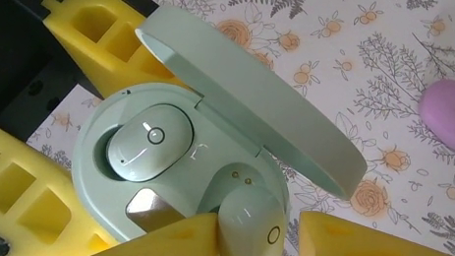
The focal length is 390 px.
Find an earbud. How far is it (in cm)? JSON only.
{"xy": [250, 225], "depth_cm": 8.2}
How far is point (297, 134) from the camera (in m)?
0.076
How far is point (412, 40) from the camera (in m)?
0.349
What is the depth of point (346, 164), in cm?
8.0
